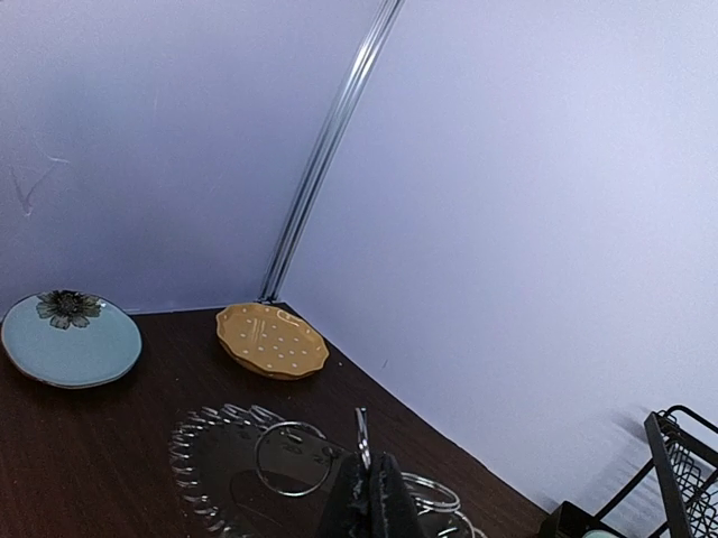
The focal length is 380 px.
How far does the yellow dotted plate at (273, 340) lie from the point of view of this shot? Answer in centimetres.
62.4 cm

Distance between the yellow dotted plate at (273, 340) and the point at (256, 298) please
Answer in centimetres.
21.5 cm

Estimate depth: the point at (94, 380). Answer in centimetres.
35.1 cm

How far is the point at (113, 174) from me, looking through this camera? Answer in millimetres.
461 mm

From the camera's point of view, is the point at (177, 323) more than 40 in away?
no

